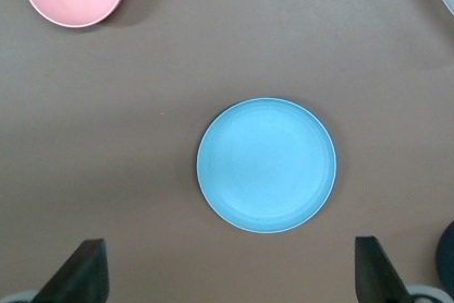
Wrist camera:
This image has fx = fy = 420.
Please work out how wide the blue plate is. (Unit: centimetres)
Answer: 20.5 centimeters
